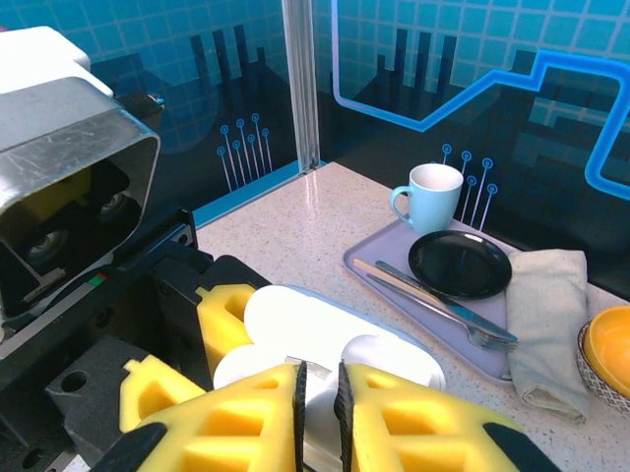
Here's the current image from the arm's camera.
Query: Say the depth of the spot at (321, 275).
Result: 24.0 inches
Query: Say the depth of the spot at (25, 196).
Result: 2.6 inches
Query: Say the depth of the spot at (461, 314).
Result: 20.4 inches
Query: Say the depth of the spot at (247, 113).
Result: 30.4 inches
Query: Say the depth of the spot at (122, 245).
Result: 5.2 inches
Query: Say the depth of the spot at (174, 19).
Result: 23.8 inches
